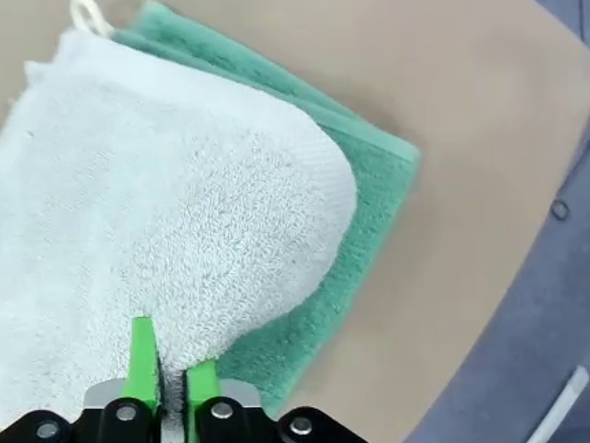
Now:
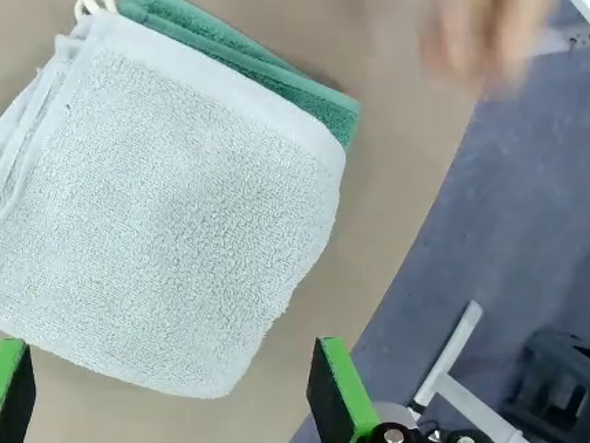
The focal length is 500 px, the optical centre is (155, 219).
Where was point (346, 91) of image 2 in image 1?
[404, 133]
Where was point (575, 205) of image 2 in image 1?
out of view
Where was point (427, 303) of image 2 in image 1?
[532, 367]
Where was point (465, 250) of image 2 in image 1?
[577, 310]
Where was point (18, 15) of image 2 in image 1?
[22, 48]
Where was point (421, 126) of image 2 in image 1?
[503, 179]
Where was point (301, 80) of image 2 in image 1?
[337, 119]
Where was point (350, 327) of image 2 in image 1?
[394, 426]
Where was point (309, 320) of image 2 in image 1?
[342, 414]
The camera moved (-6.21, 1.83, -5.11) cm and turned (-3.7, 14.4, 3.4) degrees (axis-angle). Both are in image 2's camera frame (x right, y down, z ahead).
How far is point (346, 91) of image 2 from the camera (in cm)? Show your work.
Same point in image 1: (404, 133)
Lens distortion: too large to triangulate
Depth ≈ 30.8 cm
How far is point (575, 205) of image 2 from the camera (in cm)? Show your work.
Same point in image 1: out of view, so can't triangulate
Depth ≈ 122.2 cm
